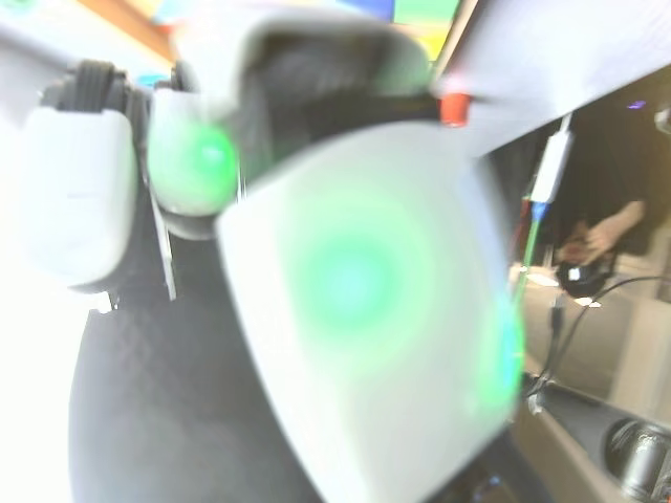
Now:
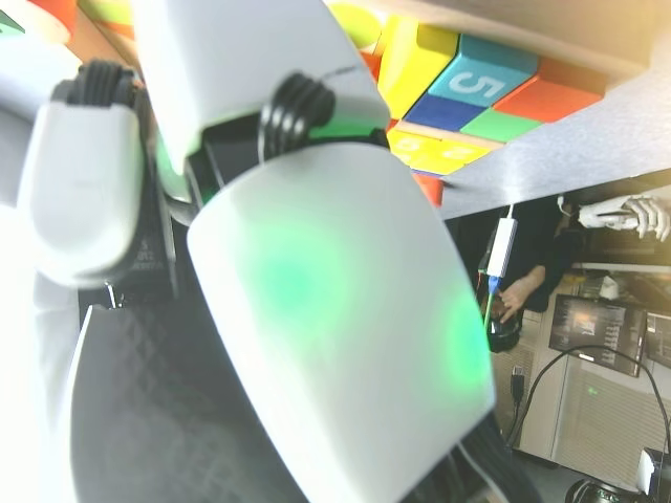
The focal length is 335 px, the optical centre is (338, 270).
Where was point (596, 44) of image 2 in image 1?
out of view
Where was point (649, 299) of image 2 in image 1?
out of view
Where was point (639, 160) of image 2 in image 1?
out of view
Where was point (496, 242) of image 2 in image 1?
[544, 163]
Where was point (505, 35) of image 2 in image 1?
out of view
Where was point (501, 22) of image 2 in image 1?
out of view
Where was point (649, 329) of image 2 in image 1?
out of view
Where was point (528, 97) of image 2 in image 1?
out of view
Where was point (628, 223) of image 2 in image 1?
out of view
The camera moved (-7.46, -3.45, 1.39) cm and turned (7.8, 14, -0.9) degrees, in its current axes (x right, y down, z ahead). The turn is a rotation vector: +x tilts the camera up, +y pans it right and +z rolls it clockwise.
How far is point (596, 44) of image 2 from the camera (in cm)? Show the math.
Match in image 1: out of view, so can't triangulate
Depth by eye ≈ 10.5 cm
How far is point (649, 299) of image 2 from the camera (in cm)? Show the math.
Match in image 1: out of view, so can't triangulate
Depth by eye ≈ 157.0 cm
